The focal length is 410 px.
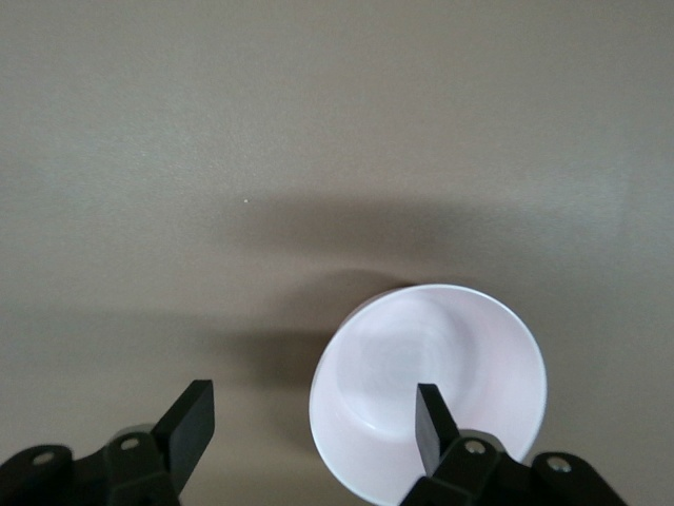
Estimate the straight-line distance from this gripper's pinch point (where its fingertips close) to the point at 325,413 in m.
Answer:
0.058

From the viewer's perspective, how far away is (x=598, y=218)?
0.809 feet

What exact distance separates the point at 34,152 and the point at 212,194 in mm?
93

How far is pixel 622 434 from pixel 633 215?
145 millimetres

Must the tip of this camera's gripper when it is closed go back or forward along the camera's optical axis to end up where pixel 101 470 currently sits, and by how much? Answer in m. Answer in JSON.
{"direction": "back", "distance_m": 0.059}

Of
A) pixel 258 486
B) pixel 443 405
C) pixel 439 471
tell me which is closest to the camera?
pixel 439 471

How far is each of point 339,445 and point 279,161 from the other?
156mm

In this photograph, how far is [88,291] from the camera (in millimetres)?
224

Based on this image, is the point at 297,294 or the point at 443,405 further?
the point at 297,294

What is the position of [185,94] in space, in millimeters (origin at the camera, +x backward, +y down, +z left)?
(-215, -86, 82)

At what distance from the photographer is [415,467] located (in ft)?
0.756

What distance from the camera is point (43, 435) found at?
232mm

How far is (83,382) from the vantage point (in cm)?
23.0

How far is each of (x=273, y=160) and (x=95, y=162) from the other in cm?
9.4

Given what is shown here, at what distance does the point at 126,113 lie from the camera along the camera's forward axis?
8.40 inches

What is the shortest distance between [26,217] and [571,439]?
1.154 feet

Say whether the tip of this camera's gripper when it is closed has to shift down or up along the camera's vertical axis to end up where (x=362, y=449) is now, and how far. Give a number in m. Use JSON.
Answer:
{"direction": "down", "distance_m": 0.044}

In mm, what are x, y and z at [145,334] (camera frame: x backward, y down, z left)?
(-230, 44, 110)

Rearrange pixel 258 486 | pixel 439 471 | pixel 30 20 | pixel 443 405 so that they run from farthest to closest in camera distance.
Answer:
pixel 258 486 > pixel 30 20 > pixel 443 405 > pixel 439 471

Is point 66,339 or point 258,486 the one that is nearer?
point 66,339

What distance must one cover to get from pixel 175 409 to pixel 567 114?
0.823 ft

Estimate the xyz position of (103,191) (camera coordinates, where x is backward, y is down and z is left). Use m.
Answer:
(-0.217, -0.036, 0.127)

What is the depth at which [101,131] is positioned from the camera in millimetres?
213

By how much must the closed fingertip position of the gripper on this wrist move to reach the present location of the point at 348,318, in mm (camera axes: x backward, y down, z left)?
(-62, -28, -15)

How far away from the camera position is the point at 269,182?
0.225 metres

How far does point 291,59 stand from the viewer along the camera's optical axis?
218 millimetres

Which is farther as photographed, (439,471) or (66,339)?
(66,339)
